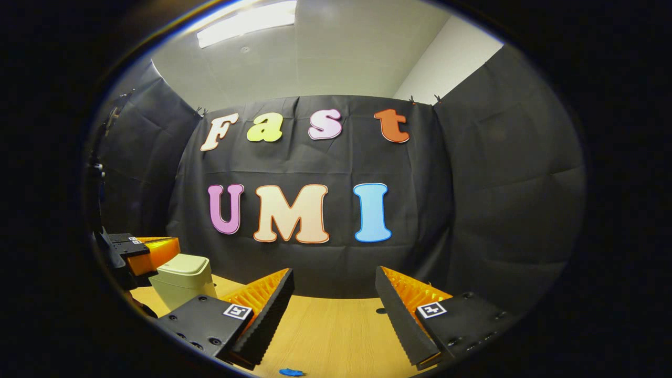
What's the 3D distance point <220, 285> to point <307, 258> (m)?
0.595 metres

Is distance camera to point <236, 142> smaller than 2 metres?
Yes

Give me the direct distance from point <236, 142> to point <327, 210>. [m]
0.809 metres

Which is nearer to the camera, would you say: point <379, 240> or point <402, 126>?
Point <379, 240>

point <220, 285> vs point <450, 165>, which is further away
Point <450, 165>

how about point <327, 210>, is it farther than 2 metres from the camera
No

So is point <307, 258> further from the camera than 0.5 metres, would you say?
Yes

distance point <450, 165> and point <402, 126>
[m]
0.425 metres

